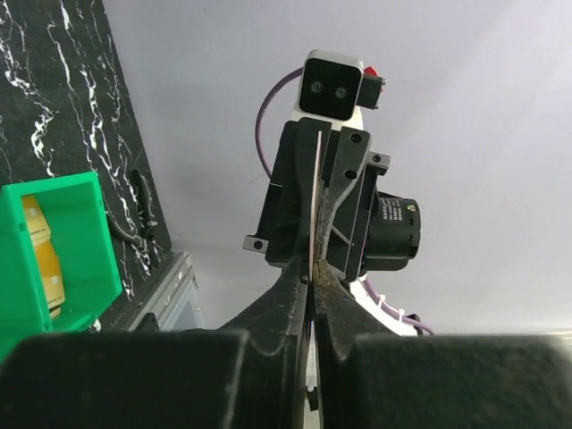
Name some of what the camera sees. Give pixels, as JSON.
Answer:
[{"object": "card", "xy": [315, 197]}]

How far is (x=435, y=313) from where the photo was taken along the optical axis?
0.858 meters

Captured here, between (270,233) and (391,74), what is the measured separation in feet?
1.645

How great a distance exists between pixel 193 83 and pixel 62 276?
0.391m

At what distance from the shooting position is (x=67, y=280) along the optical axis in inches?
18.05

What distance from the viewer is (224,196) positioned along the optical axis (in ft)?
2.537

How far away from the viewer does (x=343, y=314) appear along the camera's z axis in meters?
0.088

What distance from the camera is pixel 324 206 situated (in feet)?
0.684

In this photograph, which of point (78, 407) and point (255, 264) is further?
point (255, 264)

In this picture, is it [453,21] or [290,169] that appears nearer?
[290,169]

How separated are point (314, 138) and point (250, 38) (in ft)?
1.568

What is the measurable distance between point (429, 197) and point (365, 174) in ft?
1.683

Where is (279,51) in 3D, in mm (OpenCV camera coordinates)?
(-10, -276, 657)

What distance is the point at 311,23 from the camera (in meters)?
0.635

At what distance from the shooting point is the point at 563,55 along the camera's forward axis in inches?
24.09

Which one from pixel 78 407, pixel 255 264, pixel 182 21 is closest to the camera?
pixel 78 407

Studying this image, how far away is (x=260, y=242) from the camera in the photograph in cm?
26.1

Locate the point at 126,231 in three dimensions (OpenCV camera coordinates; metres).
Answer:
(-0.248, 0.026, 0.622)
